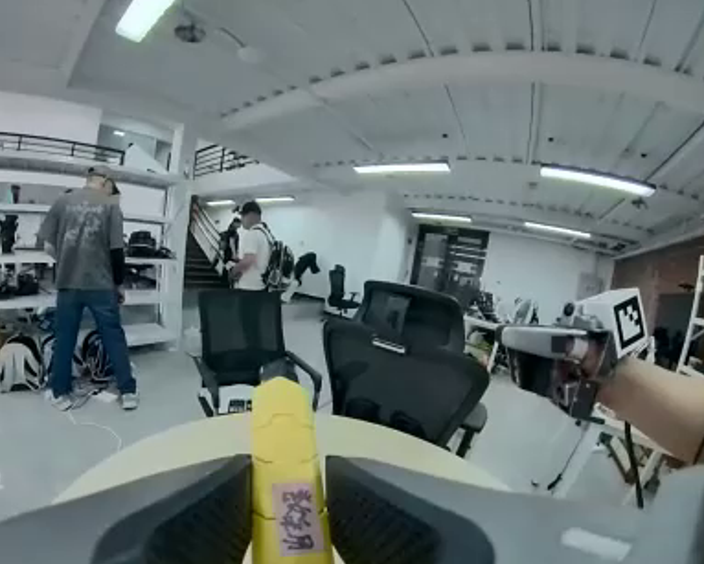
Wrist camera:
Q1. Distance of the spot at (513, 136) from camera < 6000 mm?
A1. Yep.

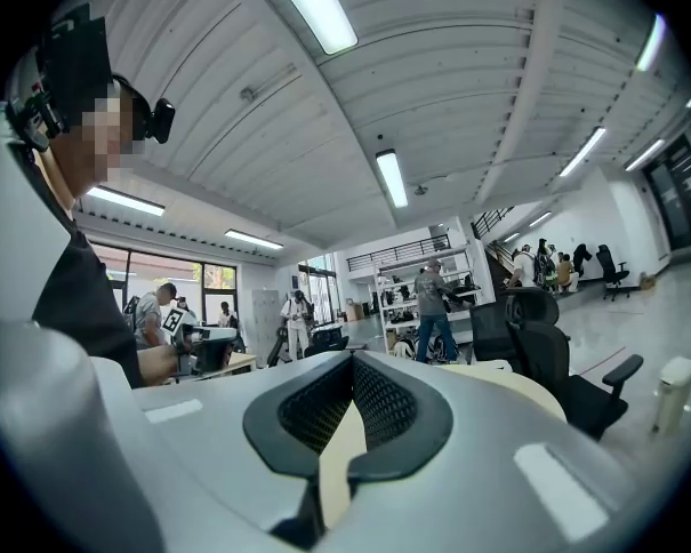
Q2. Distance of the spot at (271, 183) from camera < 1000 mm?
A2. Nope.

